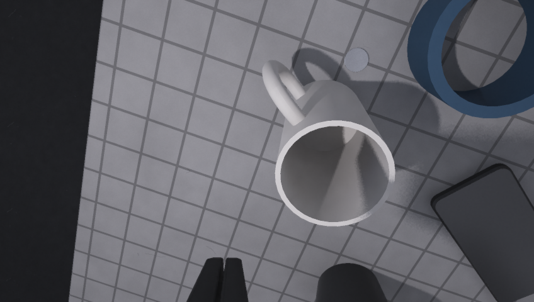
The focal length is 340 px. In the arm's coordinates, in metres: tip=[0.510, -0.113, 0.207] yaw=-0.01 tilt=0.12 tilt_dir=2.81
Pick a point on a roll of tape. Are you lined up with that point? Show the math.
Roll of tape: pixel (481, 99)
Where the gripper would land: (274, 113)
Error right in the picture ~ 0.152 m
Error up in the picture ~ 0.026 m
Picture right, in the arm's axes = (cos(yaw), sin(yaw)) = (cos(-0.01), sin(-0.01)) = (1.000, -0.010)
Picture up, in the arm's axes = (-sin(yaw), cos(yaw)) = (0.010, 1.000)
Move = error right * picture right + error up * picture up = 0.152 * (1.000, -0.010) + 0.026 * (0.010, 1.000) = (0.152, 0.024) m
Target = tip + move = (0.510, -0.113) + (0.152, 0.024) = (0.662, -0.089) m
Length of the move = sqrt(0.152**2 + 0.024**2) = 0.154 m
Lined up (within 0.02 m)? 0.154 >= 0.02, so no
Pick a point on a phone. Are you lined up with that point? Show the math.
Phone: pixel (492, 228)
Where the gripper would land: (274, 113)
Error right in the picture ~ 0.201 m
Error up in the picture ~ -0.097 m
Picture right, in the arm's axes = (cos(yaw), sin(yaw)) = (cos(-0.01), sin(-0.01)) = (1.000, -0.010)
Picture up, in the arm's axes = (-sin(yaw), cos(yaw)) = (0.010, 1.000)
Move = error right * picture right + error up * picture up = 0.201 * (1.000, -0.010) + (-0.097) * (0.010, 1.000) = (0.200, -0.099) m
Target = tip + move = (0.510, -0.113) + (0.200, -0.099) = (0.710, -0.212) m
Length of the move = sqrt(0.200**2 + (-0.099)**2) = 0.223 m
Lined up (within 0.02 m)? 0.223 >= 0.02, so no
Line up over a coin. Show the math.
Coin: pixel (356, 60)
Where the gripper would land: (274, 113)
Error right in the picture ~ 0.065 m
Error up in the picture ~ 0.048 m
Picture right, in the arm's axes = (cos(yaw), sin(yaw)) = (cos(-0.01), sin(-0.01)) = (1.000, -0.010)
Picture up, in the arm's axes = (-sin(yaw), cos(yaw)) = (0.010, 1.000)
Move = error right * picture right + error up * picture up = 0.065 * (1.000, -0.010) + 0.048 * (0.010, 1.000) = (0.065, 0.047) m
Target = tip + move = (0.510, -0.113) + (0.065, 0.047) = (0.575, -0.066) m
Length of the move = sqrt(0.065**2 + 0.047**2) = 0.080 m
Lined up already (within 0.02 m)? 0.080 >= 0.02, so no
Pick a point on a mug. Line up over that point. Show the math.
Mug: pixel (328, 157)
Where the gripper would land: (274, 113)
Error right in the picture ~ 0.048 m
Error up in the picture ~ -0.032 m
Picture right, in the arm's axes = (cos(yaw), sin(yaw)) = (cos(-0.01), sin(-0.01)) = (1.000, -0.010)
Picture up, in the arm's axes = (-sin(yaw), cos(yaw)) = (0.010, 1.000)
Move = error right * picture right + error up * picture up = 0.048 * (1.000, -0.010) + (-0.032) * (0.010, 1.000) = (0.048, -0.032) m
Target = tip + move = (0.510, -0.113) + (0.048, -0.032) = (0.558, -0.145) m
Length of the move = sqrt(0.048**2 + (-0.032)**2) = 0.058 m
Lined up already (within 0.02 m)? 0.058 >= 0.02, so no
